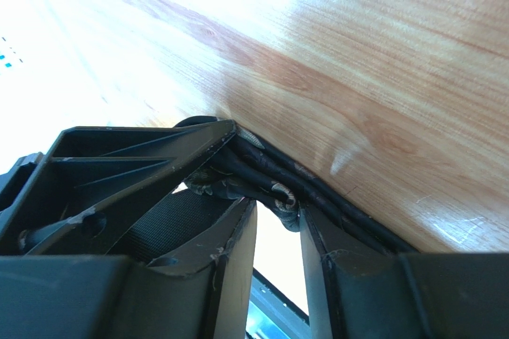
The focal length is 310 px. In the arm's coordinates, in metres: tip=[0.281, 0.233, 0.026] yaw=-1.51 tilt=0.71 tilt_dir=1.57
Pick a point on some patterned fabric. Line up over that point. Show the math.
Patterned fabric: at (250, 171)
Where the gripper would land: (277, 203)
Gap right in the picture ~ -0.020 m
Gap up in the picture ~ 0.007 m
Picture right, in the arm's axes = (cos(yaw), sin(yaw)) = (cos(-1.51), sin(-1.51)) = (0.061, -0.998)
Picture up, in the arm's axes = (-sin(yaw), cos(yaw)) = (0.998, 0.061)
Move = gap right * picture right + gap up * picture up = -0.020 * (0.061, -0.998) + 0.007 * (0.998, 0.061) = (0.006, 0.020) m
Target = tip + move = (0.281, 0.233) + (0.006, 0.020) = (0.287, 0.253) m
Distance to move = sqrt(0.006**2 + 0.020**2) = 0.021 m
Already lined up (within 0.02 m)? 0.021 >= 0.02, so no
